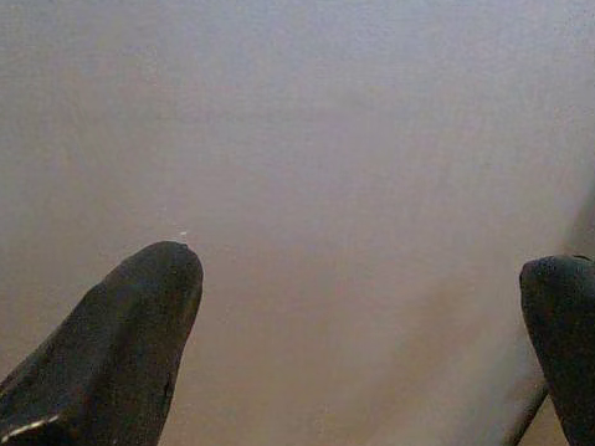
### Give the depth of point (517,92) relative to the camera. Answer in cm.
43.2

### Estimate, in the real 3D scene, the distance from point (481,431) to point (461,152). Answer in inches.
22.7

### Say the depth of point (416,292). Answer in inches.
21.9

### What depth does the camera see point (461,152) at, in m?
0.456

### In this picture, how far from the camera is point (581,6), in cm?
39.7

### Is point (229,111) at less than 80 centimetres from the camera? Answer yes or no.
Yes

